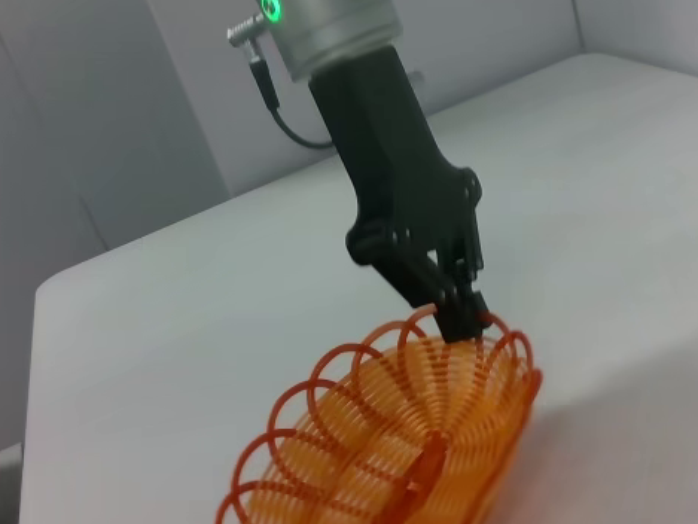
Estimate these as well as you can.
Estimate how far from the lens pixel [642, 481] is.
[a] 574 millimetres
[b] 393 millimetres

b

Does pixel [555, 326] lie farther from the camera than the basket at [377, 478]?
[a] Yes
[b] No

a

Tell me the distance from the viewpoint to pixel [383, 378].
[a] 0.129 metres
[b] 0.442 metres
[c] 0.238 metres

b

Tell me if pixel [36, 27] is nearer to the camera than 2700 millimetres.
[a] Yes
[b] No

a

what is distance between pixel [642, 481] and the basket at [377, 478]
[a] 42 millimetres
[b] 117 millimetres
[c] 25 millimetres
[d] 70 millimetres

b

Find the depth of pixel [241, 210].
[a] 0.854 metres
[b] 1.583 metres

a

